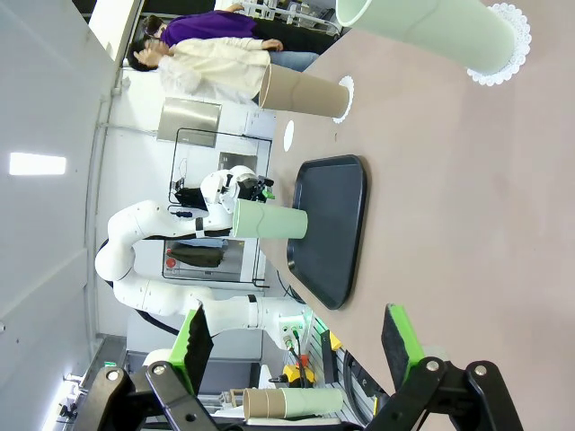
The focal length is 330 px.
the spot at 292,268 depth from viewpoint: 77 centimetres
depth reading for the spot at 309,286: 64 centimetres
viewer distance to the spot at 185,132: 401 centimetres
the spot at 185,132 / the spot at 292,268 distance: 376 centimetres
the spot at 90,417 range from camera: 7 centimetres
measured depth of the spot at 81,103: 277 centimetres
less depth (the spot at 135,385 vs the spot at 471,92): the spot at 135,385
